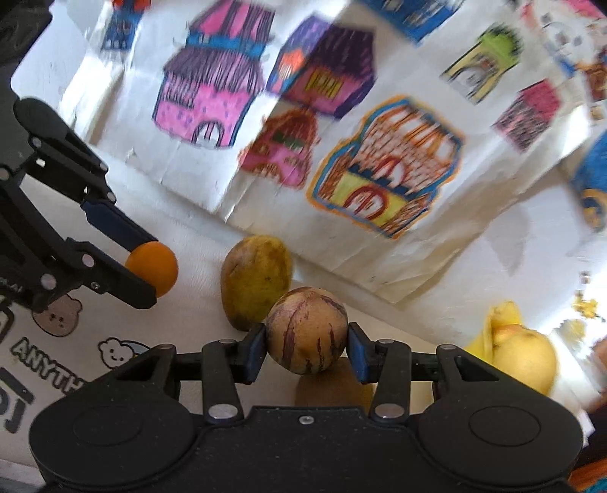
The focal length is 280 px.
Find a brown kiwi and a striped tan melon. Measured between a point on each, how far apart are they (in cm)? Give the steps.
Brown kiwi: pixel (328, 389), depth ≈ 15.7 cm
Striped tan melon: pixel (305, 330), depth ≈ 12.3 cm
Difference in the image plane ≈ 4.8 cm
Depth difference = 15.7 - 12.3 = 3.4 cm
Distance = sqrt(difference in the image plane^2 + depth difference^2) = sqrt(4.8^2 + 3.4^2) = 5.9 cm
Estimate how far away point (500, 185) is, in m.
0.17
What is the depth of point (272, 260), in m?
0.19
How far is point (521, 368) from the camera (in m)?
0.13
